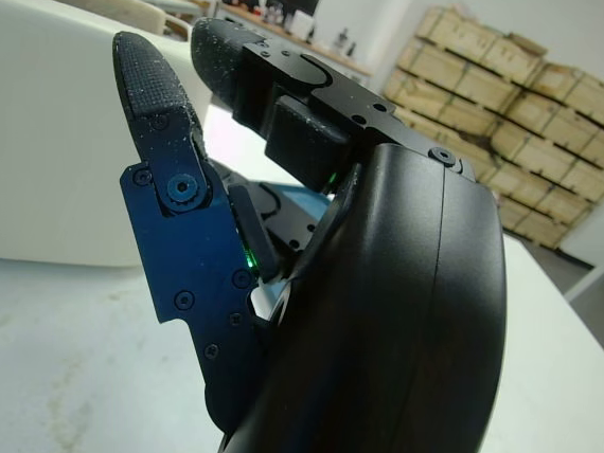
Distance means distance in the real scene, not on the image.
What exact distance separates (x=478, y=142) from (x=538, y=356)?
3.087 metres

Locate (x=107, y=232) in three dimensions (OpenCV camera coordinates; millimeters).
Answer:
(-129, 4, 204)

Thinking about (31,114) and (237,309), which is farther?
(31,114)

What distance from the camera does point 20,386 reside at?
0.152 meters

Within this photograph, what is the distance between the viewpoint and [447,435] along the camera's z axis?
0.169ft

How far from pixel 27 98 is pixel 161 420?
0.179 meters

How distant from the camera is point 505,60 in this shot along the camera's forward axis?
2600 mm

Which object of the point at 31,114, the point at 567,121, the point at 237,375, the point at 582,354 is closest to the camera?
the point at 237,375

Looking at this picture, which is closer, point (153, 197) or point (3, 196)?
point (153, 197)

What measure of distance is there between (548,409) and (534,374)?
1.74 inches

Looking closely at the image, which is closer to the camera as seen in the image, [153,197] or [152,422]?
[153,197]

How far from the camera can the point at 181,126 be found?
0.238 feet

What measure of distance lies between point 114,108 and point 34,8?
0.165 feet

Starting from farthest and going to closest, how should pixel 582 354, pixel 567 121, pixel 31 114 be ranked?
pixel 567 121, pixel 582 354, pixel 31 114

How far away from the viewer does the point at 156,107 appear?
0.072 meters

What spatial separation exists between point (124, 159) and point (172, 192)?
0.135m

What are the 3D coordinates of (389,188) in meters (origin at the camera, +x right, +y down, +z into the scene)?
(0.018, -0.008, 0.068)

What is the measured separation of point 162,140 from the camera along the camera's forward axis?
7.2 cm

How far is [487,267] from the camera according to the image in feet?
0.211

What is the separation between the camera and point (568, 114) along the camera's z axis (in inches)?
100.25

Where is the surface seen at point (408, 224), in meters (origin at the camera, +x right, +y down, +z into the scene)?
(0.021, 0.000, 0.064)

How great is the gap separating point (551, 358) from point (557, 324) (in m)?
0.103

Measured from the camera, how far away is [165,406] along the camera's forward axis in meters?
0.178
